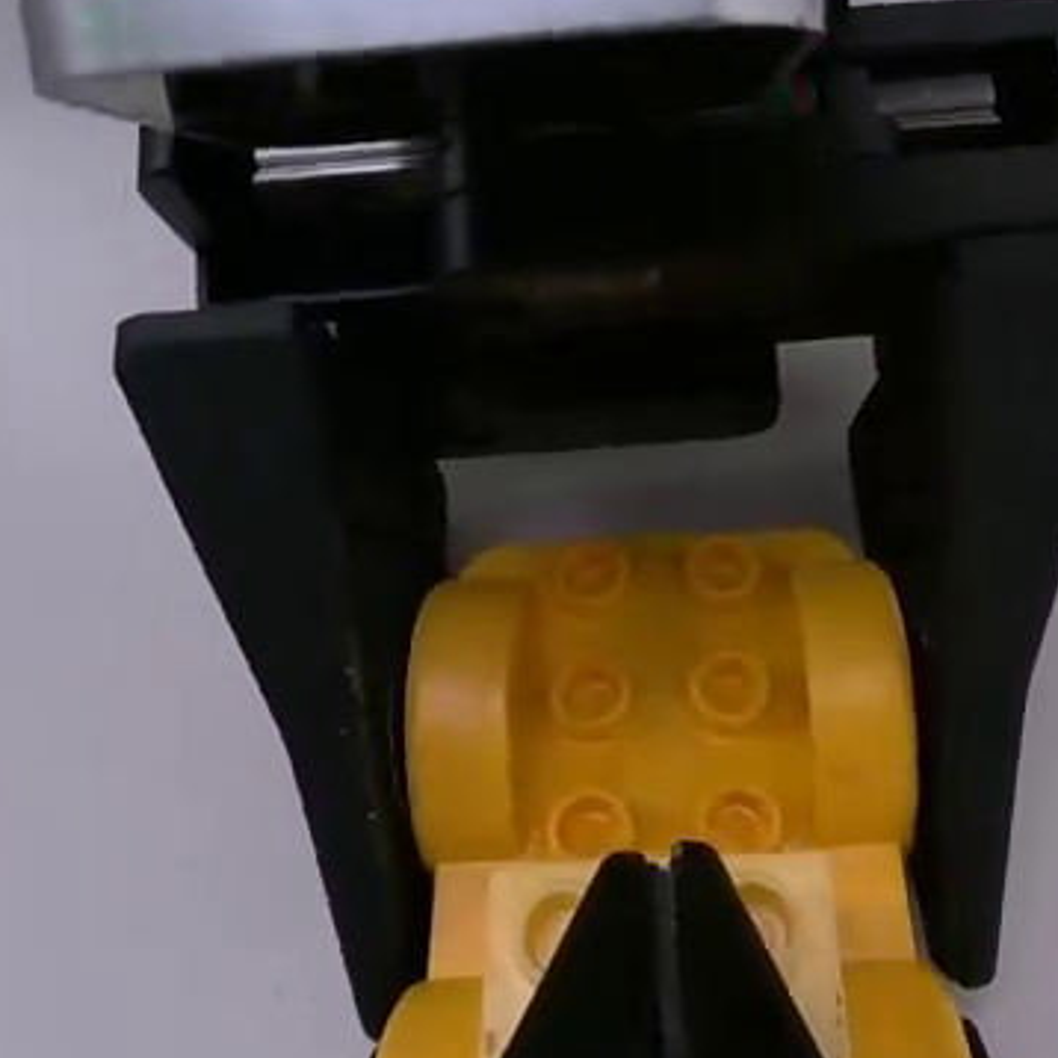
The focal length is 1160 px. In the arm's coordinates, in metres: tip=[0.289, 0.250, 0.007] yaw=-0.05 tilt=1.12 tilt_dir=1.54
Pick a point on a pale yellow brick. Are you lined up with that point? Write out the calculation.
Pale yellow brick: pixel (864, 891)
Spot straight below the gripper: (681, 1049)
Error right in the image: about 0.020 m
Error up in the image: about 0.009 m
Image right, in the arm's axes = (cos(yaw), sin(yaw)) = (cos(-0.05), sin(-0.05)) = (0.999, -0.050)
Image up, in the arm's axes = (-sin(yaw), cos(yaw)) = (0.050, 0.999)
Move = error right * image right + error up * image up = 0.020 * (0.999, -0.050) + 0.009 * (0.050, 0.999) = (0.020, 0.008) m
Goal = tip + move = (0.289, 0.250) + (0.020, 0.008) = (0.309, 0.258) m
Distance to move = sqrt(0.020^2 + 0.008^2) = 0.022 m
Lined up (within 0.02 m)? 0.022 >= 0.02, so no
